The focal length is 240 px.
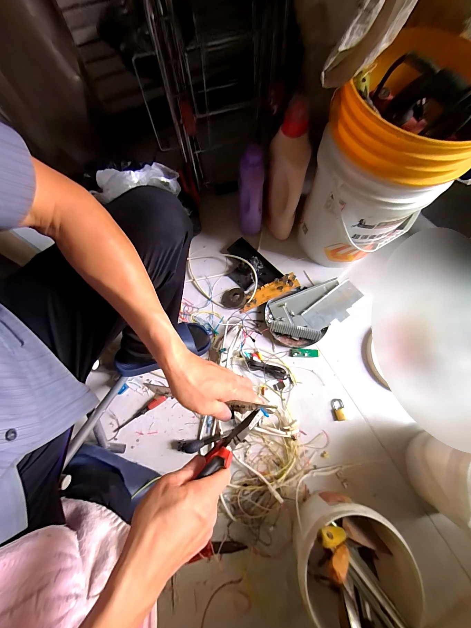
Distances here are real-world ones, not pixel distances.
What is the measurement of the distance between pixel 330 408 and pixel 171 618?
0.621 metres

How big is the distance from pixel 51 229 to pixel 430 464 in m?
0.823

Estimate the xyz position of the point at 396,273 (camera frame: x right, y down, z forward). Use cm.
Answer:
(51.5, -13.1, 76.9)

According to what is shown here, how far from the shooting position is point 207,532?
263 millimetres

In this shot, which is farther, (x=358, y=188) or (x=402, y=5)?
(x=358, y=188)

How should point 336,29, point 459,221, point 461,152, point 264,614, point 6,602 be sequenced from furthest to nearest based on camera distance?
point 459,221, point 264,614, point 336,29, point 461,152, point 6,602

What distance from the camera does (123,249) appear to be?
11.82 inches

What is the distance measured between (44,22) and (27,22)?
3.6 centimetres

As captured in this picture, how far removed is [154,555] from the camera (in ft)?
0.744

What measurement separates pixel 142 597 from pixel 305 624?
2.023 feet

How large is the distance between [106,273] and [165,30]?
2.155 feet

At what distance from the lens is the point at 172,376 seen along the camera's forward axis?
0.298 meters

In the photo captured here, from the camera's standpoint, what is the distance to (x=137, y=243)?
332mm

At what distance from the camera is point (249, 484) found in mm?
626

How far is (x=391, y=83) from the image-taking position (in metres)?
0.477

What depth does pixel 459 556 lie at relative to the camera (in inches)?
22.91

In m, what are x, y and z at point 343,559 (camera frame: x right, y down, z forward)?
(0.201, 0.458, 0.449)

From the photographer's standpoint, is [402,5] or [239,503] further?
[239,503]

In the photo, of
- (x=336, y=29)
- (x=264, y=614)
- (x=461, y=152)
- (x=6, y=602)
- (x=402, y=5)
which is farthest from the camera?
(x=264, y=614)

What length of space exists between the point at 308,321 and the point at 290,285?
0.413 feet

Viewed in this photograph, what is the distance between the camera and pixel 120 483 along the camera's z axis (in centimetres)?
54.1

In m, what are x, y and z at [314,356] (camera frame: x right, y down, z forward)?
(0.241, 0.130, 0.737)

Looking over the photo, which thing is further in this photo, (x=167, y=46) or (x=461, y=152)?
(x=167, y=46)
